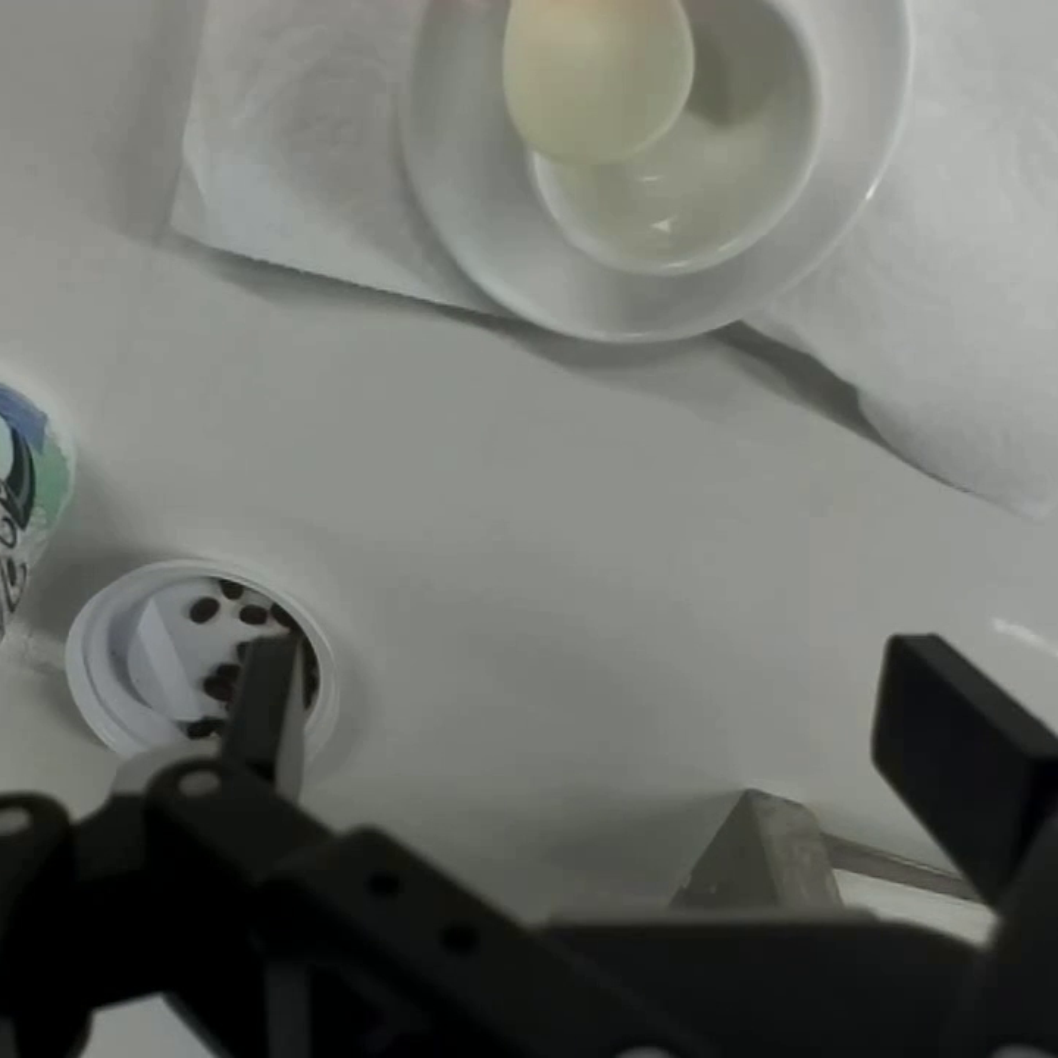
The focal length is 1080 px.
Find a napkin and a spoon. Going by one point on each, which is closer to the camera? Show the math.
Napkin: pixel (1029, 306), depth ≈ 28.8 cm
Spoon: pixel (598, 53), depth ≈ 20.6 cm
Comparison: 20.6 < 28.8
Closer: spoon
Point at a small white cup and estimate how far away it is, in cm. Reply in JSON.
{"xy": [663, 210], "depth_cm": 26.3}
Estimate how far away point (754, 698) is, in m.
0.365
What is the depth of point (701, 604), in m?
0.349
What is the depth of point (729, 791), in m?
0.387
